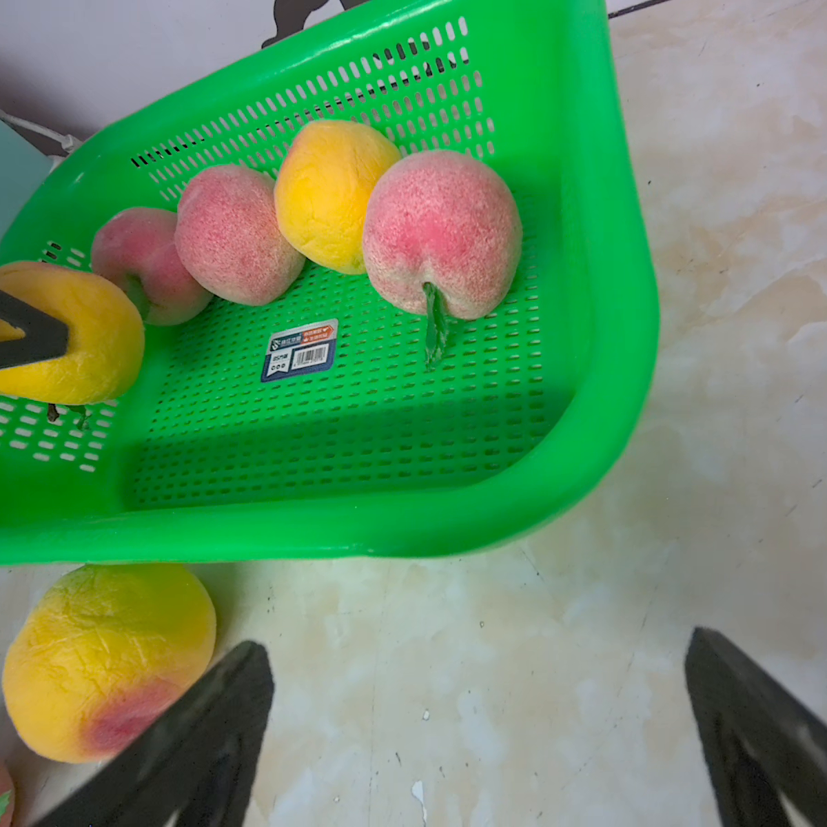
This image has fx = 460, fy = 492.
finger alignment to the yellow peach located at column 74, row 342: Left: 21.2 cm, up: 0.6 cm.
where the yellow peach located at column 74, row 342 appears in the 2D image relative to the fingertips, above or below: Above.
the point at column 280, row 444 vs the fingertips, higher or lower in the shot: Higher.
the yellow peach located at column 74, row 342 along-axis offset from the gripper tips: 16.3 cm.
